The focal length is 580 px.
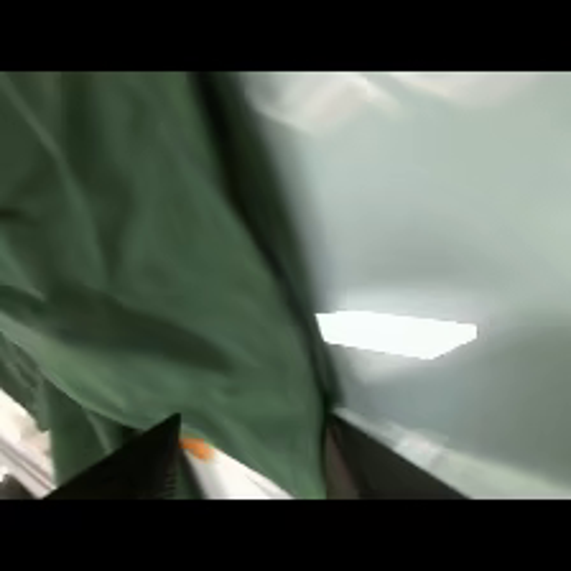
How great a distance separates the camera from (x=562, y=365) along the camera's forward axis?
0.385ft

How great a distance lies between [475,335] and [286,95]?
0.220 ft

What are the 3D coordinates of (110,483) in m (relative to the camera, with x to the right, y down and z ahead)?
(-0.032, 0.039, 0.137)

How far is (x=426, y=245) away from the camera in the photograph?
123mm

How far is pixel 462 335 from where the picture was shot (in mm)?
130

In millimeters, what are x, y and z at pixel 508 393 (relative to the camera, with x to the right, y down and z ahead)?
(58, 17, 131)

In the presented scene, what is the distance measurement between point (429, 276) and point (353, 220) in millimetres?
21

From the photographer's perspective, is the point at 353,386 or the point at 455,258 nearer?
the point at 455,258

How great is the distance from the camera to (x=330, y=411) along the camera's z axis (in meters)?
0.185

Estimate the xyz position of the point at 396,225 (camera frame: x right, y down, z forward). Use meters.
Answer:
(0.032, -0.020, 0.125)

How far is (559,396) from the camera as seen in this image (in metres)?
0.122

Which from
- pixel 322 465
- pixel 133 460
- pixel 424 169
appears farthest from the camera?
pixel 322 465

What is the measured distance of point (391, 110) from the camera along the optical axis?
113 millimetres

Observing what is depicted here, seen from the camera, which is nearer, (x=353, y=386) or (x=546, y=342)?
(x=546, y=342)

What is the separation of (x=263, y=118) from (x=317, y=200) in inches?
0.90

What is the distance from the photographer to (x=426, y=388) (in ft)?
0.485

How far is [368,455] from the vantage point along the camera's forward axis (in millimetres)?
159

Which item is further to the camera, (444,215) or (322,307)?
(322,307)

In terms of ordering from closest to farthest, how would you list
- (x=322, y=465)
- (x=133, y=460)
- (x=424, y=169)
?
(x=424, y=169), (x=133, y=460), (x=322, y=465)

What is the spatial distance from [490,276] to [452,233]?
0.011 meters

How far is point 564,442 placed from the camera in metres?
0.127

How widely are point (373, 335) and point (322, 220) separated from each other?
0.108 ft
